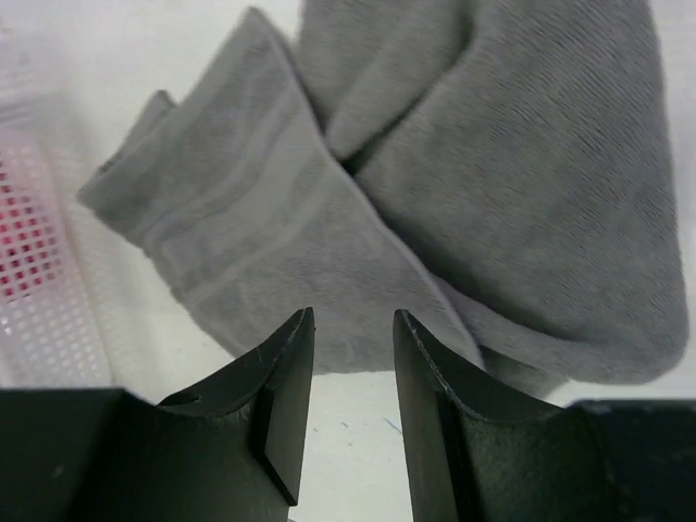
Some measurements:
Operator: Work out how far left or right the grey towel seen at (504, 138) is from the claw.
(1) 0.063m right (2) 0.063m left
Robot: (1)
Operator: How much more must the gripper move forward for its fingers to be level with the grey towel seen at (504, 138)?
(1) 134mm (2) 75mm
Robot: (2)
